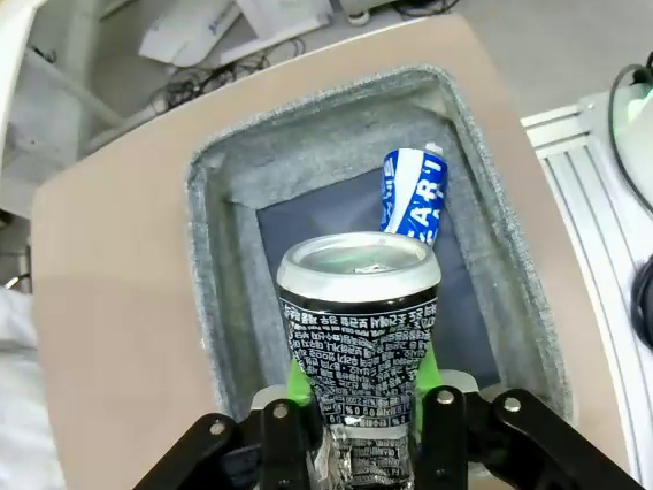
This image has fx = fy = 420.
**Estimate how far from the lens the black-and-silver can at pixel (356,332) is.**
I'd say 4.2 in.

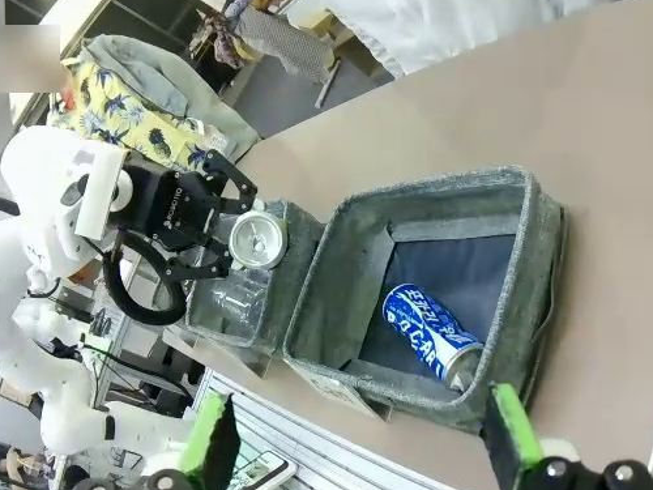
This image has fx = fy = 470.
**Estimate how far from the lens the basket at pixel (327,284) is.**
I'd say 22.9 in.

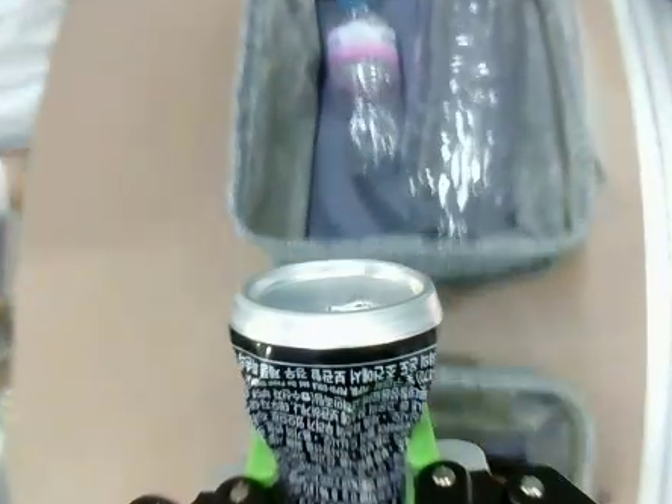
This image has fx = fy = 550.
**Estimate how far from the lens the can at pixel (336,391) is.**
I'd say 4.2 in.

